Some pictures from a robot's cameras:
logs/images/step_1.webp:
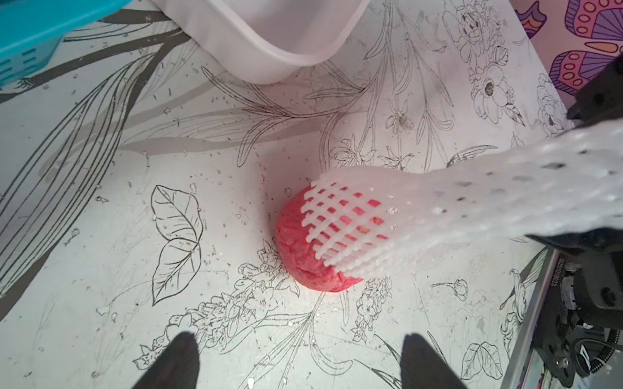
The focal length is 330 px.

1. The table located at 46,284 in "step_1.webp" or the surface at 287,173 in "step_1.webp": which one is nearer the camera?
The table located at 46,284 in "step_1.webp".
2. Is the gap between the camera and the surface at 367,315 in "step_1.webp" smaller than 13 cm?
No.
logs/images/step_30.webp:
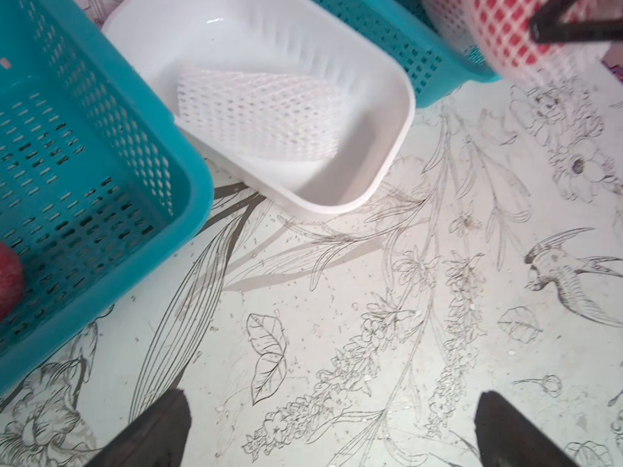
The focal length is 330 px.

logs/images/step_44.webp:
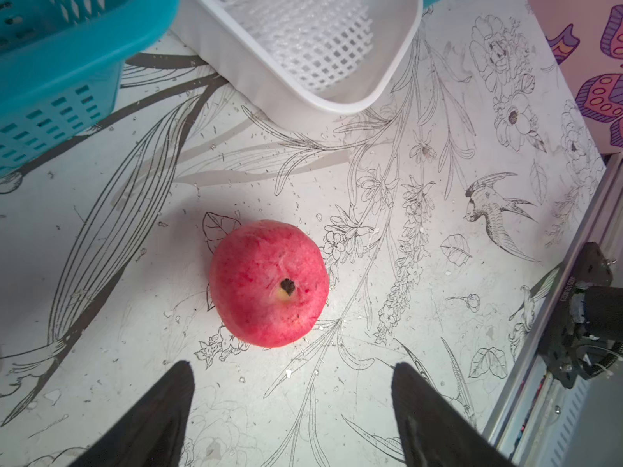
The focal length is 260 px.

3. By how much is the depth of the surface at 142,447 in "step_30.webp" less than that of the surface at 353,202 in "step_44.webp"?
16.8 cm.
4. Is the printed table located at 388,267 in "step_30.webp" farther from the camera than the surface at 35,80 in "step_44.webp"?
Yes.
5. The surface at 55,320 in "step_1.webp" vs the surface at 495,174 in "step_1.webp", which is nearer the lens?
The surface at 495,174 in "step_1.webp".
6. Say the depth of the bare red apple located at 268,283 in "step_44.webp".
13.4 cm.
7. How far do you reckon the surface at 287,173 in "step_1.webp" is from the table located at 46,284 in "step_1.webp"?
15.6 cm.
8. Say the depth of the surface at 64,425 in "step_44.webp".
14.3 cm.
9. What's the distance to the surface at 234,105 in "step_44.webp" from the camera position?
20.2 cm.
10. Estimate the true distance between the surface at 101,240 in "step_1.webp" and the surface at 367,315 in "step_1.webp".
19.8 cm.
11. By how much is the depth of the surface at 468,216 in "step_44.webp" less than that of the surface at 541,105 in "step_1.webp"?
18.3 cm.
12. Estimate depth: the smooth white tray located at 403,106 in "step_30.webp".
28.9 cm.
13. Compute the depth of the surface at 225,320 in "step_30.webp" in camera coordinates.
28.0 cm.
